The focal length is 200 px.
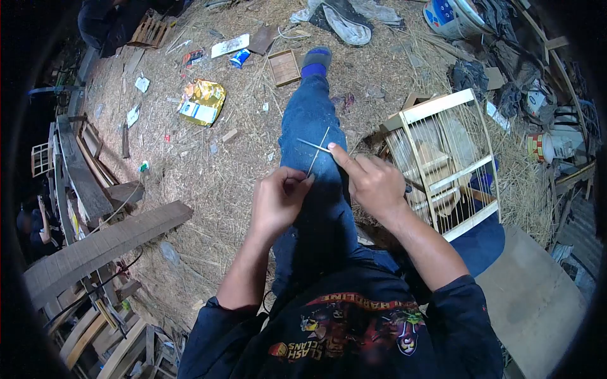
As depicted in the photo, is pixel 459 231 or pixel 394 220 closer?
pixel 394 220

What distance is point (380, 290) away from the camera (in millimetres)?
350

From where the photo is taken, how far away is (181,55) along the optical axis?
2.436 feet

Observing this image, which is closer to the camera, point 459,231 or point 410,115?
point 410,115

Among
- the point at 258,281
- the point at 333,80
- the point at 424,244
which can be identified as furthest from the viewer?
the point at 333,80

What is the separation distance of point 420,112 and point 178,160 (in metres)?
1.076

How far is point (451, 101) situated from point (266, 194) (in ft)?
1.339

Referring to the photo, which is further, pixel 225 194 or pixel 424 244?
pixel 225 194

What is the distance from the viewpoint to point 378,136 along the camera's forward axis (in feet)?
2.319

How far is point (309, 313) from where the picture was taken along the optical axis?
0.876 feet

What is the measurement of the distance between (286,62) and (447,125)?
69.1cm

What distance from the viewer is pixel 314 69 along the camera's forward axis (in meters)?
0.611

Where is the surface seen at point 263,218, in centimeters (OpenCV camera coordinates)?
(-7.2, 3.6, 29.3)

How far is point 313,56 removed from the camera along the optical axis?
648 millimetres

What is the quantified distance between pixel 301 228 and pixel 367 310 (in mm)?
204

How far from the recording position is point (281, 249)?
448 millimetres

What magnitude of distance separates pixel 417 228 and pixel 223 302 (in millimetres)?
388

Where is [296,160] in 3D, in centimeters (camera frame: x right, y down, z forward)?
(-2.5, -6.2, 34.5)

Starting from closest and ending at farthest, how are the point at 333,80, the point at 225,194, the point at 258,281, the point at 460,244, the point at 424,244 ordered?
the point at 424,244 → the point at 258,281 → the point at 460,244 → the point at 333,80 → the point at 225,194

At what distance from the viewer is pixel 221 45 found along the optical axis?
70.0cm

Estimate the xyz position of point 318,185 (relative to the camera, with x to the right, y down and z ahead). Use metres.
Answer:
(0.014, -0.016, 0.355)

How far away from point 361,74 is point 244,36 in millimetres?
595

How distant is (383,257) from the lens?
1.656ft
